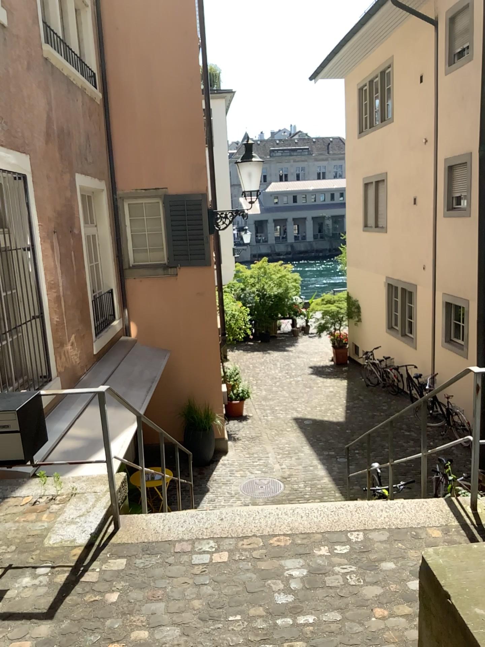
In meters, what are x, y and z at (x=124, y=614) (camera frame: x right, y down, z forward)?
(-0.57, 1.39, 2.57)

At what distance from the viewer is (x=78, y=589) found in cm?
273

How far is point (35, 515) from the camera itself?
347cm

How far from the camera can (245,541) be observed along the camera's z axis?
308cm

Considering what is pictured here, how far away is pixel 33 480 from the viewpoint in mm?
3980

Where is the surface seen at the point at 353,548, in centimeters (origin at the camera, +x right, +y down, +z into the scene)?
(60, 124, 296)

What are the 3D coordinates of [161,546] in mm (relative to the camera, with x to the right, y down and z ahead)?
(-464, 1271, 3061)

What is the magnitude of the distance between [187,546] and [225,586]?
414 millimetres

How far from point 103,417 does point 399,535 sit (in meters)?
1.83

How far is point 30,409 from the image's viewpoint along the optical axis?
296 centimetres

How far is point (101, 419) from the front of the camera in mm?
3189

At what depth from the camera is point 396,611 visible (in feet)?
8.06

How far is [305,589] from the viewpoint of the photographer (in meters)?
2.66

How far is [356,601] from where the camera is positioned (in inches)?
100
